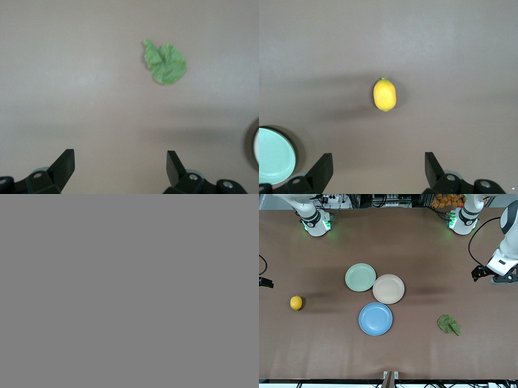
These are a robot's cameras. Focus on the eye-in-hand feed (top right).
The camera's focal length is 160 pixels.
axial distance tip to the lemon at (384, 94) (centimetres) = 25
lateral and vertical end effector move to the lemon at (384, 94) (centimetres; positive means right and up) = (+0, +4)
